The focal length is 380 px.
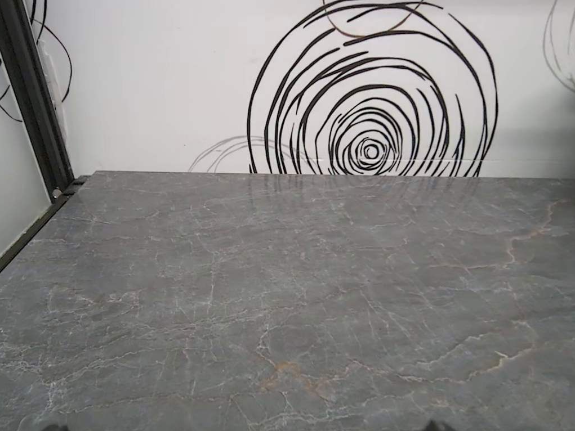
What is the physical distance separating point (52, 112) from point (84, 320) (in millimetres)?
318

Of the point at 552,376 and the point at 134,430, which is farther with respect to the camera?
the point at 552,376

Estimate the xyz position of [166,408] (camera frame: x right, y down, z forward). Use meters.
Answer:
(-0.076, 0.113, 0.225)

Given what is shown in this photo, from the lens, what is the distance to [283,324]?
287 millimetres

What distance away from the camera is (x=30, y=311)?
0.922ft

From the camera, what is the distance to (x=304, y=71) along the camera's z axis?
18.82 inches

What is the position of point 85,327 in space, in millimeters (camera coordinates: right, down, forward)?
(-157, 81, 273)

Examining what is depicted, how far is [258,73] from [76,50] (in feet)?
0.767

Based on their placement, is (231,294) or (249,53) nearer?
(231,294)

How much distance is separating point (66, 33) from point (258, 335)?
427mm

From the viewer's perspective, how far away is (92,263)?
0.335m

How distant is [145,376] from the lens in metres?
0.242

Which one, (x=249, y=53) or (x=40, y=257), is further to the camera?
(x=249, y=53)

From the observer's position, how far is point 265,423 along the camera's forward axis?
0.730ft

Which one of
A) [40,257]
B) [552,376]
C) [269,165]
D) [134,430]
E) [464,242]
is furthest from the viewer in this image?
[269,165]

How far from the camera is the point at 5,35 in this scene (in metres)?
0.409

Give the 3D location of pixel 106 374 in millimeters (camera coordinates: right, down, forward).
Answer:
(-123, 101, 241)

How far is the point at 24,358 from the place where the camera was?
24.7 centimetres

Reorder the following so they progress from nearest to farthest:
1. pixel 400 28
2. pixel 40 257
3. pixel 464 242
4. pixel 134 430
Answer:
pixel 134 430
pixel 40 257
pixel 464 242
pixel 400 28

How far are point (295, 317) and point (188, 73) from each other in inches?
13.02

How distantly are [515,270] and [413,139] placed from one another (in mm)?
219

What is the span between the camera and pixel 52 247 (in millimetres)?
351

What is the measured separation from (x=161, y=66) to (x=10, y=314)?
1.058 ft
